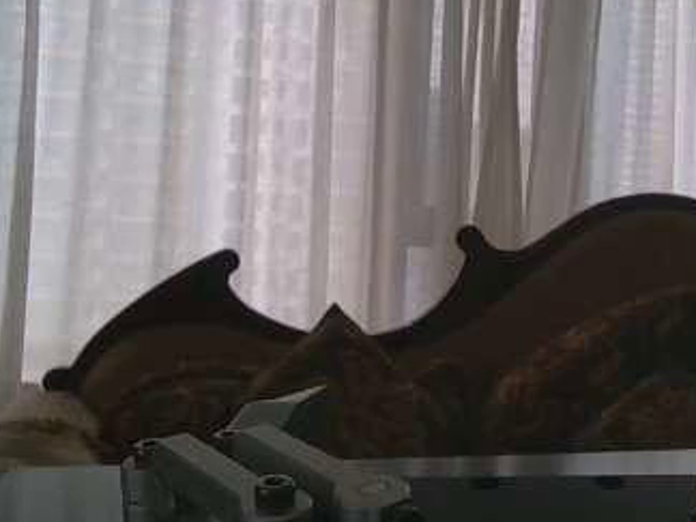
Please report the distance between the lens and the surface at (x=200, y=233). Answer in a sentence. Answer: Measured from the camera, the surface at (x=200, y=233) is 246.8 centimeters away.
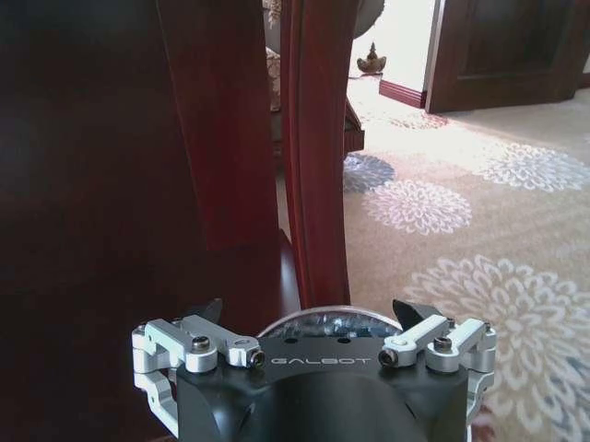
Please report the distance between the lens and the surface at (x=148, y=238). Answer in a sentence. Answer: Measured from the camera, the surface at (x=148, y=238) is 79.5 centimeters away.
